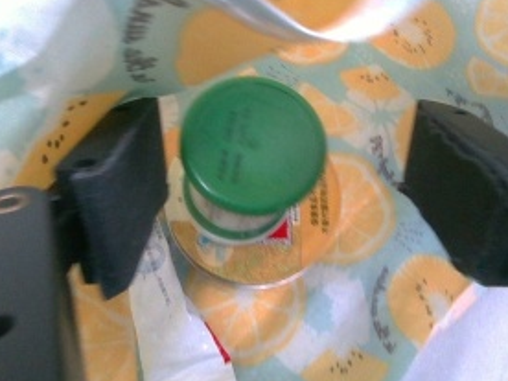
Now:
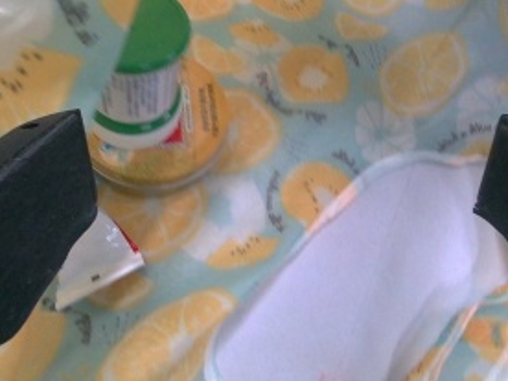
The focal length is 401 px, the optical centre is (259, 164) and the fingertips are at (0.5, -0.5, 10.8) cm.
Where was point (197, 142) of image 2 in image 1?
[304, 239]
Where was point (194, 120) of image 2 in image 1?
[301, 210]
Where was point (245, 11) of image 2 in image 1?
[361, 54]
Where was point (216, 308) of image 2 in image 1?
out of view
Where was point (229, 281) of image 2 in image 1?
out of view
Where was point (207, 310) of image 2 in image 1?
out of view
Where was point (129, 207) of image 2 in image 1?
[219, 295]
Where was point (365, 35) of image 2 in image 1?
[505, 92]
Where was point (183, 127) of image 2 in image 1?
[288, 219]
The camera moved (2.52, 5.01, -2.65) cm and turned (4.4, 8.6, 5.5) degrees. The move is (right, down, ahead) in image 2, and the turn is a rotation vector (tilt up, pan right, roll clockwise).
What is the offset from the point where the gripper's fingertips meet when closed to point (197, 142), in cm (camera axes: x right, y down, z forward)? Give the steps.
Match in image 1: (304, 239)
Lens distortion: small
Without the rotation = (304, 239) rotated by (-4.4, -8.6, -5.5) degrees = (252, 269)
Disparity in y = 269 − 142 = 127 px
Pixels from centre = 269 − 164 = 105 px
Depth = (focal length × move down − pixels from centre × move ahead) ÷ disparity = (401 × 5.01 − 105 × (-2.65)) ÷ 127 = (2009.01 − (-278.25)) ÷ 127 = 2287.26 ÷ 127 = 18.0 cm
Right of the camera = (x − centre x) × depth ÷ focal length = (197 − 259) × 18.0 ÷ 401 = -2.8 cm
Down from the camera = (y − centre y) × depth ÷ focal length = (142 − 164) × 18.0 ÷ 401 = -1.0 cm
Offset = (right, down, depth) − fingertips = (-2.8, -1.0, 18.0) − (0.5, -0.5, 10.8) = (-3.3, -0.5, 7.2) cm
Between the fingers? no
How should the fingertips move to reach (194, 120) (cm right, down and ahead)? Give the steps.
Match in image 1: (301, 210)
Lens distortion: small
Without the rotation = (301, 210) rotated by (-4.4, -8.6, -5.5) degrees = (247, 240)
Disparity in y = 240 − 120 = 120 px
Pixels from centre = 240 − 164 = 76 px
Depth = (focal length × move down − pixels from centre × move ahead) ÷ disparity = (401 × 5.01 − 76 × (-2.65)) ÷ 120 = (2009.01 − (-201.4)) ÷ 120 = 2210.41 ÷ 120 = 18.4 cm
Right of the camera = (x − centre x) × depth ÷ focal length = (194 − 259) × 18.4 ÷ 401 = -3.0 cm
Down from the camera = (y − centre y) × depth ÷ focal length = (120 − 164) × 18.4 ÷ 401 = -2.0 cm
Offset = (right, down, depth) − fingertips = (-3.0, -2.0, 18.4) − (0.5, -0.5, 10.8) = (-3.5, -1.5, 7.6) cm
Between the fingers? no
